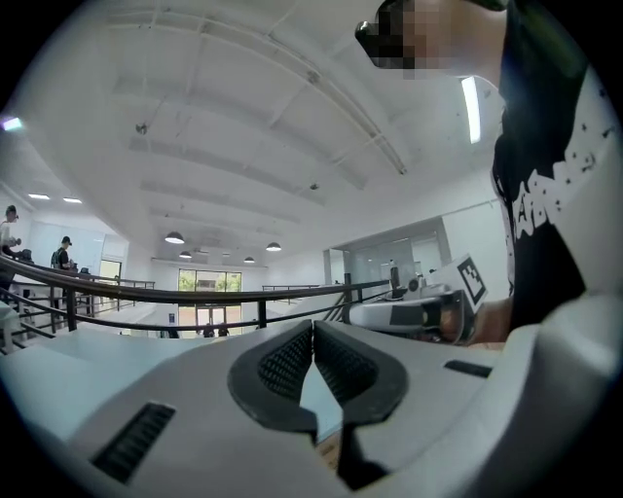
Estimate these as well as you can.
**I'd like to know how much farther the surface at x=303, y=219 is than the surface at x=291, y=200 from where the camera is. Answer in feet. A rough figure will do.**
I'd say 5 feet.

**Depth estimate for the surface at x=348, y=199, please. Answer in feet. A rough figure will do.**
Estimated at 15 feet.

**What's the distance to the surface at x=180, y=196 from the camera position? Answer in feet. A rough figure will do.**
It's 12 feet away.

